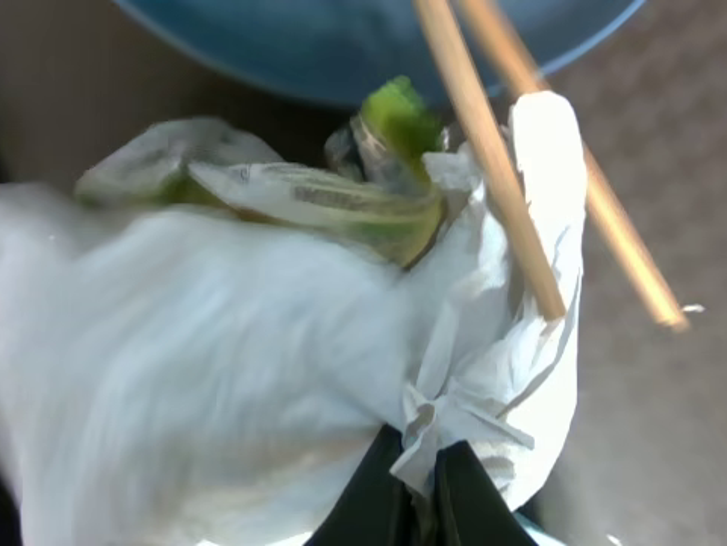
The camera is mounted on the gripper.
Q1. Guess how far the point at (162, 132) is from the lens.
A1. That's 6.8 in.

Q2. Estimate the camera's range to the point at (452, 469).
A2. It's 2.8 in away.

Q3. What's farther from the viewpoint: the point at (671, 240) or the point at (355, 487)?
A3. The point at (671, 240), by depth.

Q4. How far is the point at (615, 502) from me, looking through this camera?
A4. The depth is 7.1 in.

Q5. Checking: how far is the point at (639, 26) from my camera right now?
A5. Roughly 6.9 in from the viewpoint.

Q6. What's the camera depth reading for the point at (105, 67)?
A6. Approximately 7.0 in.

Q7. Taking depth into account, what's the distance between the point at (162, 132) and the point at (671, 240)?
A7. My estimate is 7.4 in.

